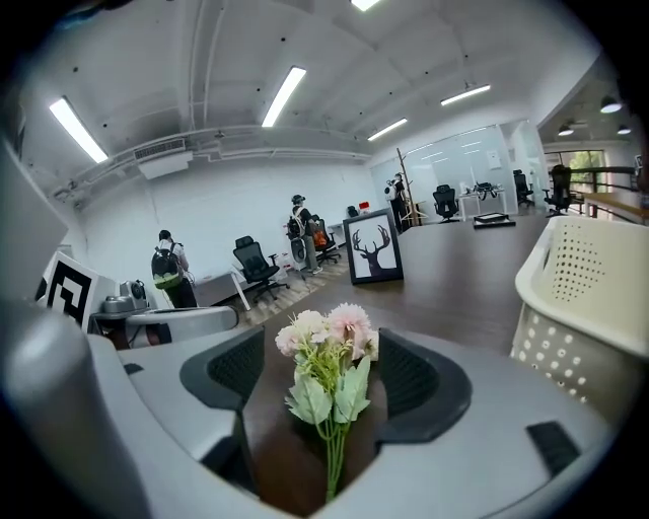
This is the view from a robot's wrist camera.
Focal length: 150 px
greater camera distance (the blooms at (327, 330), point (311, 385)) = The blooms at (327, 330)
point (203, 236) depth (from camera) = 2.65 m
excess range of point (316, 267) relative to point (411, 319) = 2.92 m
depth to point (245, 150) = 2.60 m
